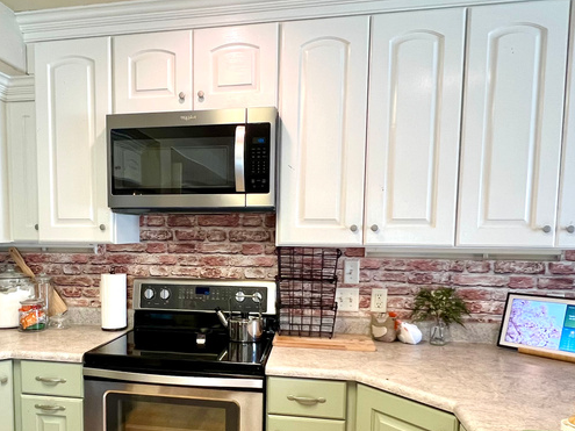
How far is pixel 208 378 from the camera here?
1.76m

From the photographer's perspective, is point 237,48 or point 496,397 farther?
point 237,48

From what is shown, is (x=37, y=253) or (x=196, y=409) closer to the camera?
(x=196, y=409)

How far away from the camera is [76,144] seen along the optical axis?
2.21 metres

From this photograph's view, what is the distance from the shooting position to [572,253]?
7.70 ft

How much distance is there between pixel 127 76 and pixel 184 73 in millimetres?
268

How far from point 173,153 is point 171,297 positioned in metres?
0.73

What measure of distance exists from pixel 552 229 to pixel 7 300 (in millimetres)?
2463

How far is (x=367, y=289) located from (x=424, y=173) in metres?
0.63

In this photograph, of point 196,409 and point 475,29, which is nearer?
point 196,409

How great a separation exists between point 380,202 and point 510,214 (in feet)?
1.63

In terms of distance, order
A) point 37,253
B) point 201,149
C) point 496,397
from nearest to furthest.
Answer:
1. point 496,397
2. point 201,149
3. point 37,253

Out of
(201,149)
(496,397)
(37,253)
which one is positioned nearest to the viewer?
(496,397)

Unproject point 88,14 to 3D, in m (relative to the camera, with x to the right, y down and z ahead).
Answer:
(-0.90, -0.89, 2.19)

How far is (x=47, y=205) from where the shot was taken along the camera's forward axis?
7.26 ft

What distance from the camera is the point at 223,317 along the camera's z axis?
225 centimetres

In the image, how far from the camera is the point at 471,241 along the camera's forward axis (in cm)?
208

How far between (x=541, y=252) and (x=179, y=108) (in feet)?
5.74

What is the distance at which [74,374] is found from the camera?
6.09 feet

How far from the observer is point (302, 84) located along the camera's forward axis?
7.06ft

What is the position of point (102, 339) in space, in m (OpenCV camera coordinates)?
(-0.88, 0.59, 2.12)

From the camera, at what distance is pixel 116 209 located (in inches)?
84.9

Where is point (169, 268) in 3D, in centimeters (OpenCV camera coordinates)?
(-63, 29, 245)
